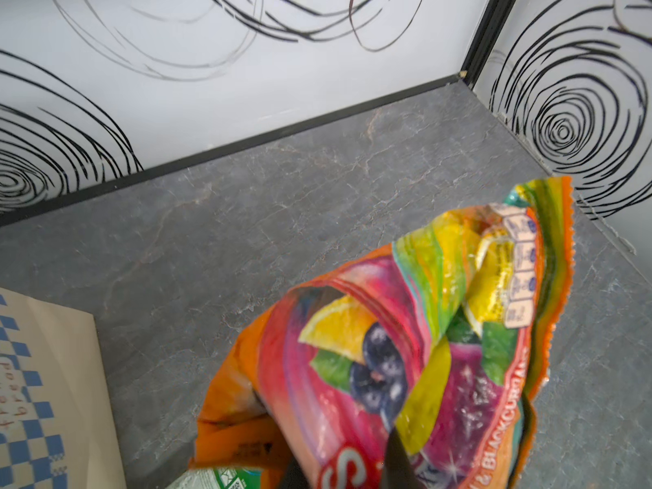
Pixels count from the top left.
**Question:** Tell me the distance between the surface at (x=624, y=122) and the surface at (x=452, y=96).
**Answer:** About 9.8 in

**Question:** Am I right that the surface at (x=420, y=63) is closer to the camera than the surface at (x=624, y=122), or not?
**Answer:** No

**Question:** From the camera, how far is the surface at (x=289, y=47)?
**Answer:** About 15.4 in

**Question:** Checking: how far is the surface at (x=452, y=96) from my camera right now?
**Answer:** About 19.2 in

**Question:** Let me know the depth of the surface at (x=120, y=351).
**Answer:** About 12.3 in

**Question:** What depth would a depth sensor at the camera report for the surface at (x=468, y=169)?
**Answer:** About 16.4 in

